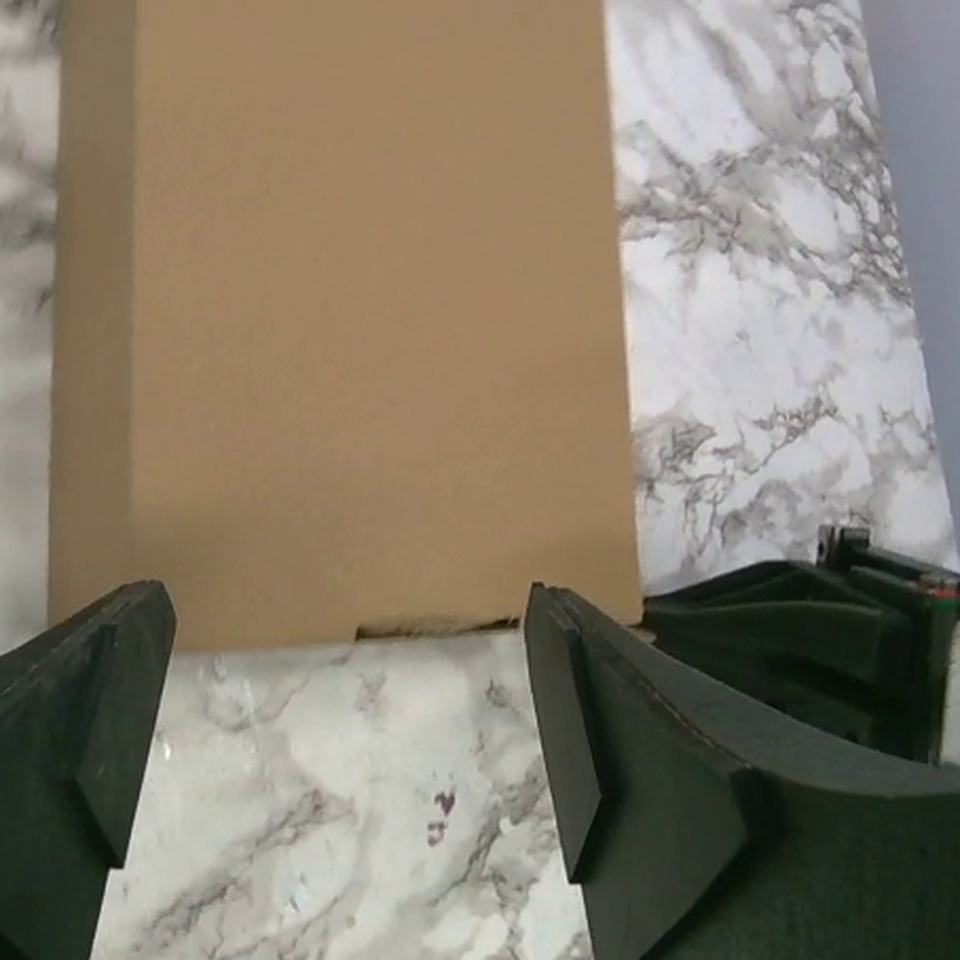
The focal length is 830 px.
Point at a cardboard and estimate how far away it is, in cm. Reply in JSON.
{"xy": [341, 415], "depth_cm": 22.3}
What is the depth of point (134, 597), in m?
0.135
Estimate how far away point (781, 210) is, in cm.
50.5
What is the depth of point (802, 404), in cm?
49.7
